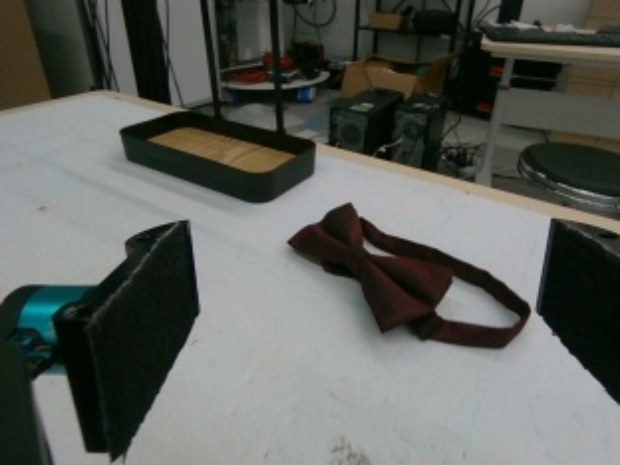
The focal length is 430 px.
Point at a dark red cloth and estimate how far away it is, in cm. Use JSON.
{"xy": [404, 281], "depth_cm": 26.1}
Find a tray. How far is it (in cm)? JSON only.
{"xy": [241, 146], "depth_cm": 47.4}
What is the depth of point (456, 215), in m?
0.374
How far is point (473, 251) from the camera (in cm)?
32.9
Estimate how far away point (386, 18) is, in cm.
296.8
